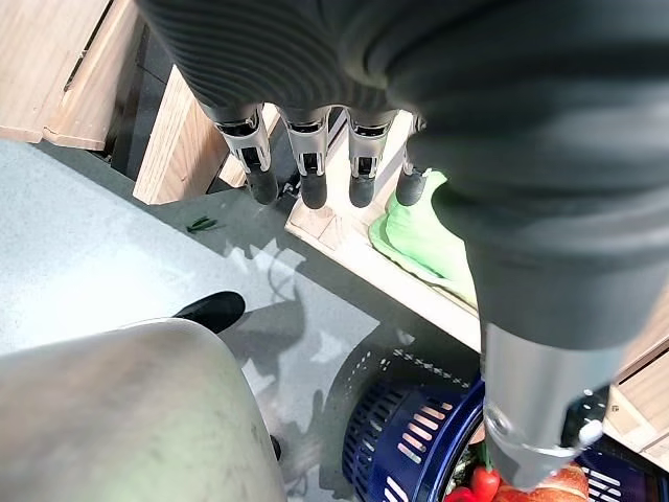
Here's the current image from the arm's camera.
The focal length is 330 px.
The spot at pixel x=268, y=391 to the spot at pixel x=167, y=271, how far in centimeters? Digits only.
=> 32.3
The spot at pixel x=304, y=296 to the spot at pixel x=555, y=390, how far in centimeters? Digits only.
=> 67.6
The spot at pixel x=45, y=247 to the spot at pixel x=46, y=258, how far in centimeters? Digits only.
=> 2.1
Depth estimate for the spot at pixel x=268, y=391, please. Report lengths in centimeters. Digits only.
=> 70.4
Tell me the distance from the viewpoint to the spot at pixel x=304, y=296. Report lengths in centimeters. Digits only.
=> 73.4
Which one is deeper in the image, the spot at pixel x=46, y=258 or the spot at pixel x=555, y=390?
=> spot at pixel x=46, y=258
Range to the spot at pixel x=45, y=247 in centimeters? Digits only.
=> 58.9
